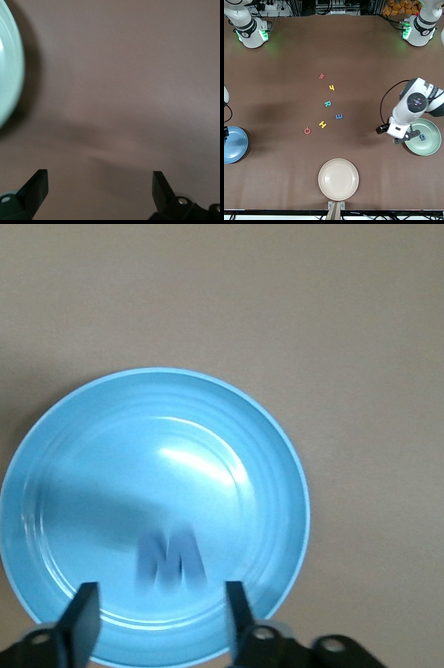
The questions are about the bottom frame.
The left/right displacement of the plate at [88, 479] relative to the tool tip is 0.05 m left.
The gripper's remaining advance to be level with the plate at [88, 479] is 0.09 m.
